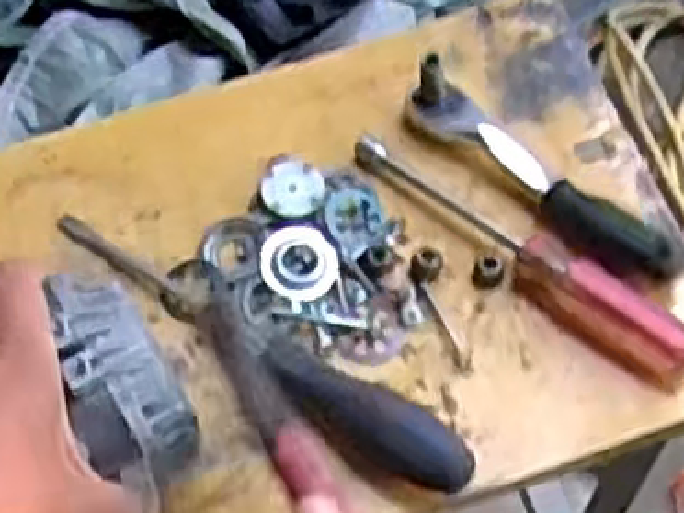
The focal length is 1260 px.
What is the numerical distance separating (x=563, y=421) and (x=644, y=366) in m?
0.04

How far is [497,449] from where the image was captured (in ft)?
1.72

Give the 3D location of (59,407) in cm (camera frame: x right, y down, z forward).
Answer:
(-9.8, 5.2, 43.4)

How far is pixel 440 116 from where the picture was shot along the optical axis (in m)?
0.59

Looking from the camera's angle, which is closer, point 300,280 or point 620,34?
point 300,280

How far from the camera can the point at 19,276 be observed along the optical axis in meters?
0.46

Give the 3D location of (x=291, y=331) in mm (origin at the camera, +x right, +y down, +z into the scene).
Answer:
(-22, 33, 548)

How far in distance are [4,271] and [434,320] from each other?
0.19 meters

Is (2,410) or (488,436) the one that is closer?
(2,410)

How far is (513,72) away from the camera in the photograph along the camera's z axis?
0.62 metres

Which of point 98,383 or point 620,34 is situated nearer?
point 98,383

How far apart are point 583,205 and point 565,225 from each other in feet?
0.04

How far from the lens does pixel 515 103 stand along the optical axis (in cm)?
61.0

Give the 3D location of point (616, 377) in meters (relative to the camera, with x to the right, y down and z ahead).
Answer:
(0.115, 0.051, 0.534)

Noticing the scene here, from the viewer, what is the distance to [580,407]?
52.9 cm

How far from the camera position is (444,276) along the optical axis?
56.5cm

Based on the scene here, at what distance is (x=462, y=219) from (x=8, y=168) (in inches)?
8.43

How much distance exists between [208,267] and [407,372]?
0.10 m

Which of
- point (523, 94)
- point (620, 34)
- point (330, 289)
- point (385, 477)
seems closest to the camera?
point (385, 477)

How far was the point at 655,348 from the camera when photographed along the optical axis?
52.8cm

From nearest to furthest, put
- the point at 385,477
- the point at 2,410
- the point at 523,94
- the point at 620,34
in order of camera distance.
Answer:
the point at 2,410
the point at 385,477
the point at 523,94
the point at 620,34

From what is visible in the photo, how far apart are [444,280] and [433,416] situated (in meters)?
0.07

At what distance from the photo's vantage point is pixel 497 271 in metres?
0.56
